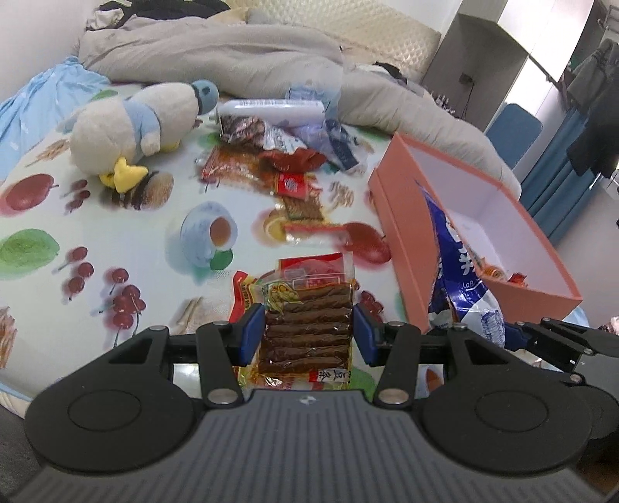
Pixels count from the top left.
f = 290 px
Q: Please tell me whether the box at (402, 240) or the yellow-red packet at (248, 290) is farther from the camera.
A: The box.
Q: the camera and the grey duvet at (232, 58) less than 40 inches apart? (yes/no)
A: Yes.
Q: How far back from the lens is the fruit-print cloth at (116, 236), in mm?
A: 275 millimetres.
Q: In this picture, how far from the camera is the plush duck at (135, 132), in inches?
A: 12 inches.
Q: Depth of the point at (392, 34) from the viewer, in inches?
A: 60 inches.
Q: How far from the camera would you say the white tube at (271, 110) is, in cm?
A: 52 centimetres.
